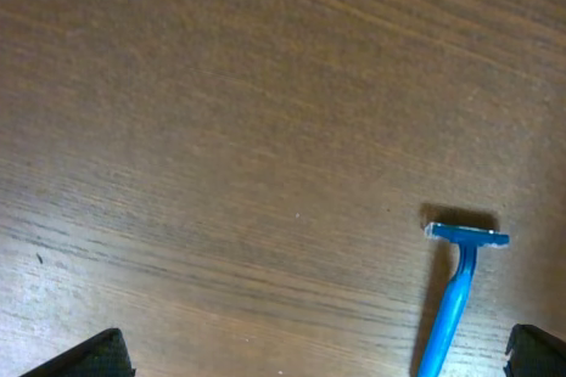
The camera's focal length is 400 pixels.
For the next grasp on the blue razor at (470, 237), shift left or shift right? right
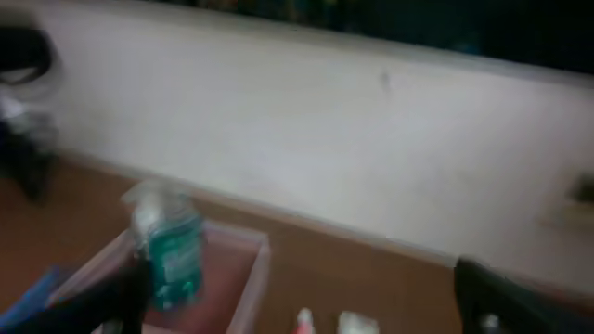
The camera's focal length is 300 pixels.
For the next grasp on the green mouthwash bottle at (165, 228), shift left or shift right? left
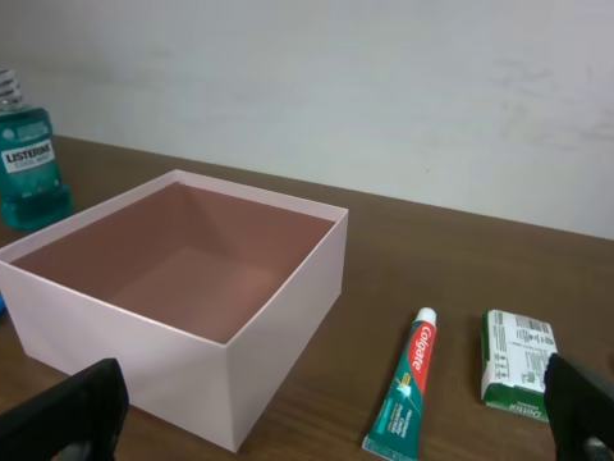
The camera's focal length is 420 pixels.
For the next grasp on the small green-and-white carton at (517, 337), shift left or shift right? right
